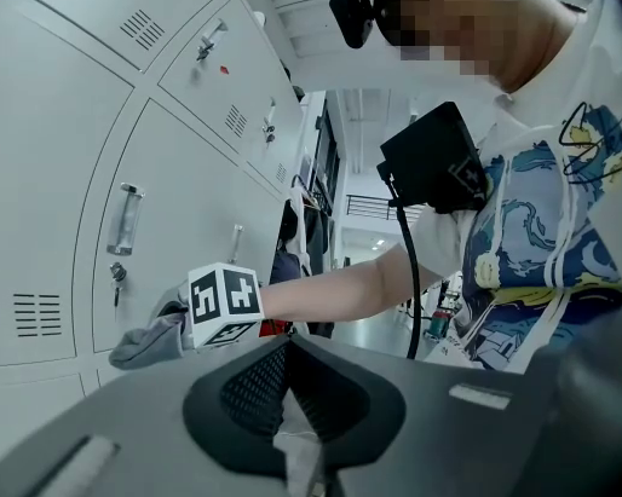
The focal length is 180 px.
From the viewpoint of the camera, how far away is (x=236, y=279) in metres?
0.201

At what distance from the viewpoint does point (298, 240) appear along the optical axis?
129.1 centimetres

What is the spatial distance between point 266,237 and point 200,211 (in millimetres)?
311

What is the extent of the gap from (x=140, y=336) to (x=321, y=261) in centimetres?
144.3

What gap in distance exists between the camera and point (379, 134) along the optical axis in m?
4.968

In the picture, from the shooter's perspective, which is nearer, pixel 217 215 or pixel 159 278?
pixel 159 278

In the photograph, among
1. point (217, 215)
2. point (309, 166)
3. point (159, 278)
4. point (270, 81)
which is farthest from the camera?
point (309, 166)

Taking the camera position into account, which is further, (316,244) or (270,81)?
(316,244)

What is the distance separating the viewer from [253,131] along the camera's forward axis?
1.474ft

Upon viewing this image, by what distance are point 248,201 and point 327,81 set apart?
152.6 centimetres

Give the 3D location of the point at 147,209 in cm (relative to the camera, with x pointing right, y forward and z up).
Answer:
(-26.7, 22.8, 6.5)

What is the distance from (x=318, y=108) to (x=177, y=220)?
2915 mm

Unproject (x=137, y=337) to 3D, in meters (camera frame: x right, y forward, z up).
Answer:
(-0.247, 0.180, -0.133)

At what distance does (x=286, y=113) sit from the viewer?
1.968ft

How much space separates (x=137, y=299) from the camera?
22.7 cm

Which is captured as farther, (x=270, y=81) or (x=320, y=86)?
(x=320, y=86)

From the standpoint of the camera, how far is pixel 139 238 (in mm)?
223

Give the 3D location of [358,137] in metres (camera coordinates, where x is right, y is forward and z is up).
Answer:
(1.574, 5.237, 3.506)

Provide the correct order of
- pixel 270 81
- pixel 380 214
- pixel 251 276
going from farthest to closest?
1. pixel 380 214
2. pixel 270 81
3. pixel 251 276

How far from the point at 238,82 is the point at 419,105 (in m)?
5.267

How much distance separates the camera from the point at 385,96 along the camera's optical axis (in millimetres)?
3568

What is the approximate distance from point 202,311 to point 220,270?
52mm

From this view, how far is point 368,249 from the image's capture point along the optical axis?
6.771 m
